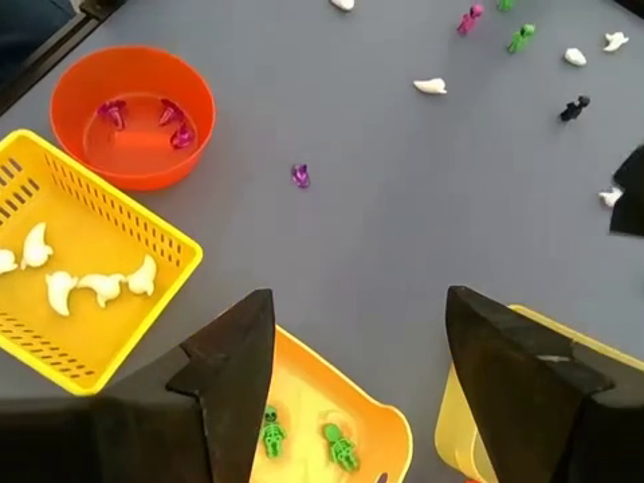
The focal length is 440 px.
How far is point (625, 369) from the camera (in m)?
0.066
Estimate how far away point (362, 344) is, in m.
0.355
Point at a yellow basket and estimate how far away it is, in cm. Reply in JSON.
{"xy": [26, 187], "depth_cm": 31.7}
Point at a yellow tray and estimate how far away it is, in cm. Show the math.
Position in the image: (314, 397)
Edge pixels: (273, 406), (409, 430)
Size in the image = sqrt((409 - 273)^2 + (430 - 406)^2) = 138 px
Real size ≈ 10.0 cm
Depth = focal length * real size / size in the image = 440 * 10.0 / 138 = 31.9 cm
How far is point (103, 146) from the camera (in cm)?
35.6
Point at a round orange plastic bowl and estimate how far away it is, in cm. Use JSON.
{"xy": [138, 75], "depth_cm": 36.2}
